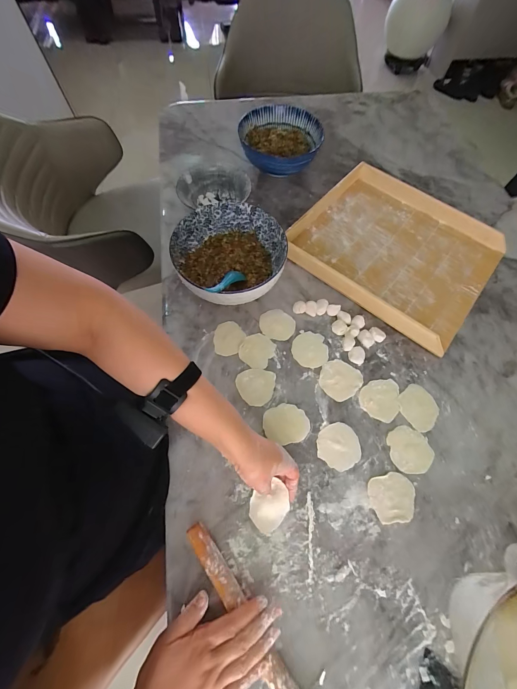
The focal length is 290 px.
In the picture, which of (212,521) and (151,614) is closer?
(212,521)

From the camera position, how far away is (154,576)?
51.0cm

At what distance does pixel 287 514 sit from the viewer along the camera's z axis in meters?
0.443

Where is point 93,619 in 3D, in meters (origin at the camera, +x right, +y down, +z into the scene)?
(-0.267, 0.444, 0.480)

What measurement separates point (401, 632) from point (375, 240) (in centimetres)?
67.6

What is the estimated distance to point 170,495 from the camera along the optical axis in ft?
1.471

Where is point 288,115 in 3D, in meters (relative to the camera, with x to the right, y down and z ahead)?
(0.076, -0.571, 0.691)

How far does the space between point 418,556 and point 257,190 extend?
0.783 m

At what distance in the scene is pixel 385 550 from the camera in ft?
1.404

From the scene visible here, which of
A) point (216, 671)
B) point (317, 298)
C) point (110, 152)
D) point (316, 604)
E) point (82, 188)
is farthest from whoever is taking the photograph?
point (82, 188)

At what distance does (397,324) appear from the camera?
0.559 meters

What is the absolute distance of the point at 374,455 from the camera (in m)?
0.479

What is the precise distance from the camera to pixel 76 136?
844 mm

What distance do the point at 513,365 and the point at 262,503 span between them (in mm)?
527

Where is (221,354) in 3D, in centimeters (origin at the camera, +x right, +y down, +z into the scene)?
(-7.0, 1.7, 54.0)

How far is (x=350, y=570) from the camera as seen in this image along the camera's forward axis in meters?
0.417

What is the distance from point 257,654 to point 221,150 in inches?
37.81

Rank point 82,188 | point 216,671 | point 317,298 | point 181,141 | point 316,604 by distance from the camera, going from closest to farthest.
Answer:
point 216,671 → point 316,604 → point 317,298 → point 181,141 → point 82,188

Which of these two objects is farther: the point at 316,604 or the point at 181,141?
the point at 181,141

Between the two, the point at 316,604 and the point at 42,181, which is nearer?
the point at 316,604

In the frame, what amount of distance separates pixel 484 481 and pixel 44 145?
1.371 metres

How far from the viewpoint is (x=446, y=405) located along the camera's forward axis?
516 millimetres

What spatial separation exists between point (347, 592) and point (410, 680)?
4.34 inches
